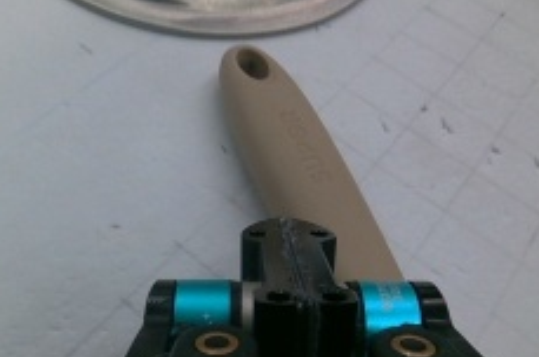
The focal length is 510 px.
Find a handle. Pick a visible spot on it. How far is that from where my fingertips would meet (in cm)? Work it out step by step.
Where the fingertips would meet: at (276, 273), depth ≈ 11.4 cm
Handle: at (297, 167), depth ≈ 11.3 cm
Ahead = object depth − fingertip depth = 11.3 − 11.4 = -0.1 cm
Right of the fingertips ≈ 0.5 cm
Down from the fingertips ≈ -2.3 cm
Straight-line distance = √(ahead² + right² + down²) = √((-0.1)² + 0.5² + (-2.3)²) = 2.4 cm
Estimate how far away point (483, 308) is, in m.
0.13
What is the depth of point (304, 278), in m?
0.08
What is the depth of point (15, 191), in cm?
13.3
